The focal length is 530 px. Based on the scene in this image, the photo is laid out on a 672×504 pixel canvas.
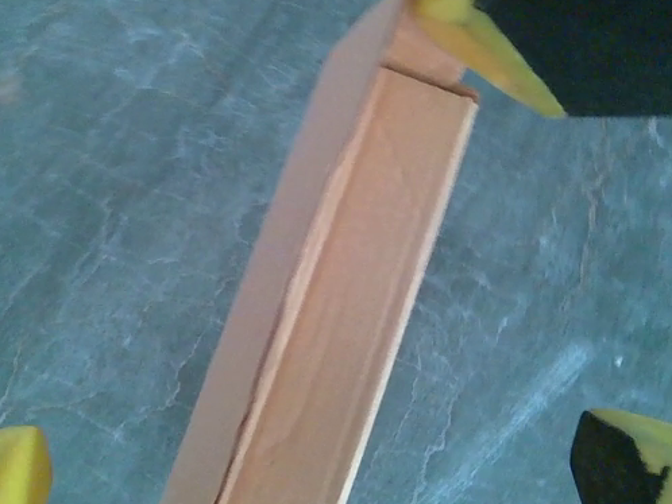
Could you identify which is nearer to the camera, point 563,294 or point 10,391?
point 10,391

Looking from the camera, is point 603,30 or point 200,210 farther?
point 200,210

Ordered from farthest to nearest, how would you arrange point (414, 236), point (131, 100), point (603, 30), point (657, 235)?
point (657, 235) → point (131, 100) → point (414, 236) → point (603, 30)

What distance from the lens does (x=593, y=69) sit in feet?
0.312

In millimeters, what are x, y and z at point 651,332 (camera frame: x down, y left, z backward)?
(37, -147, -257)

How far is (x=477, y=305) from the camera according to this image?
0.248 metres

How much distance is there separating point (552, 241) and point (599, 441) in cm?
18.0

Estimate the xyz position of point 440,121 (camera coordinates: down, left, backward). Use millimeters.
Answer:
(-34, -27, -140)

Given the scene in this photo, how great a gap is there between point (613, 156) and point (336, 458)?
218 mm

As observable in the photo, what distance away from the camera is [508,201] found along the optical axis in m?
0.256

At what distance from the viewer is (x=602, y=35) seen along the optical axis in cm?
8.7

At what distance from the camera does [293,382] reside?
0.402 feet

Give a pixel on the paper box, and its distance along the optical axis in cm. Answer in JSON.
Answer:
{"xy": [342, 309], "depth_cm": 12.8}

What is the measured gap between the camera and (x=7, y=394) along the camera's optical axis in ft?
0.709

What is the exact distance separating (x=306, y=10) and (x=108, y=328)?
17.6cm

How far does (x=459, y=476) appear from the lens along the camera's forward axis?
236 mm

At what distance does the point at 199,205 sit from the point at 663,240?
0.221 metres

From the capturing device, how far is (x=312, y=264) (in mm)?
126
